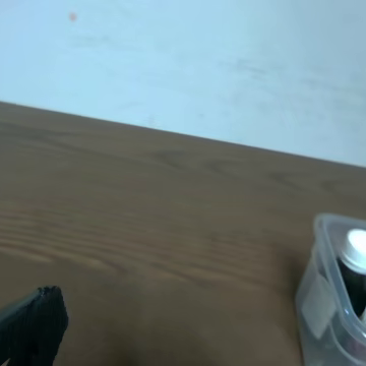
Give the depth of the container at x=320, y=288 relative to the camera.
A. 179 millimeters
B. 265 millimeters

B.

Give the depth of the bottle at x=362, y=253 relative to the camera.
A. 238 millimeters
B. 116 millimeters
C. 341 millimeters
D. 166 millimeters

A.

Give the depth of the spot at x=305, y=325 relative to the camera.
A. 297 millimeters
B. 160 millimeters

A.

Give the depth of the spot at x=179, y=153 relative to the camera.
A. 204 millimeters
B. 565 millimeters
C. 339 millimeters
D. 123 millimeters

B.

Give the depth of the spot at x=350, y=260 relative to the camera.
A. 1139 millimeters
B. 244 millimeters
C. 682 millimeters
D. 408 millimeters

B.

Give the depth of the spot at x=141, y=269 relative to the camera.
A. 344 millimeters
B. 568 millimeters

A.

